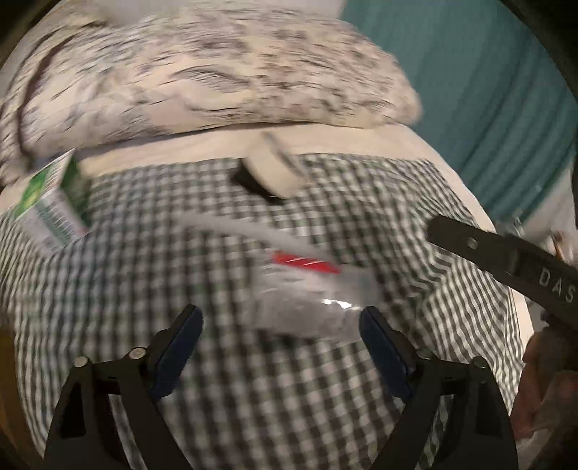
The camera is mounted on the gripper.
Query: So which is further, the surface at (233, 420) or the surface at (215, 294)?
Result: The more distant is the surface at (215, 294).
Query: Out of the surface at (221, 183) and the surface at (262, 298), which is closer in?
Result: Looks like the surface at (262, 298).
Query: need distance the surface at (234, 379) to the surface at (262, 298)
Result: It comes to 69 mm.
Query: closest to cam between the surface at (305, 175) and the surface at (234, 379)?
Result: The nearer one is the surface at (234, 379).
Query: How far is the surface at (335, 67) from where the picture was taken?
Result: Looks like 322 mm.
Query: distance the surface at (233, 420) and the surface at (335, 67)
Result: It comes to 539 mm.
